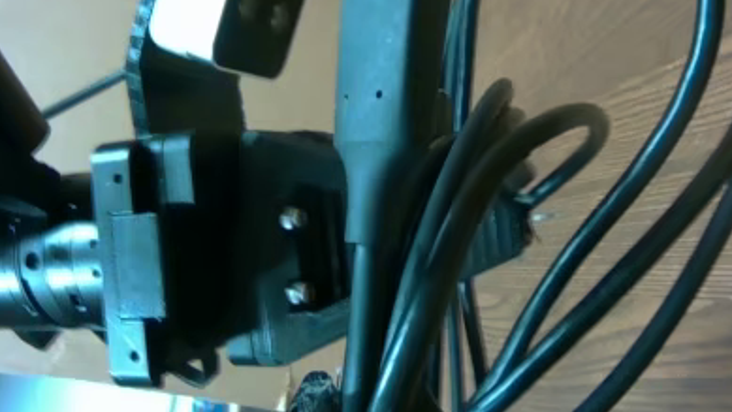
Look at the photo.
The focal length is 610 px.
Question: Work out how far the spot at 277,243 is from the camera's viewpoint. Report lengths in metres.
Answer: Around 0.171 m.

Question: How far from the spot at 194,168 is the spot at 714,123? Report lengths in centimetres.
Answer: Around 33.5 cm.

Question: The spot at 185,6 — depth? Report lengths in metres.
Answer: Around 0.173 m.

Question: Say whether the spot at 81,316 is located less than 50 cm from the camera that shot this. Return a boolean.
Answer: True

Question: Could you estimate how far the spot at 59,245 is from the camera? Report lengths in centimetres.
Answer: Around 19.1 cm.

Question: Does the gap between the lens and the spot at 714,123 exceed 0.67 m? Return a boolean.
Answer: False

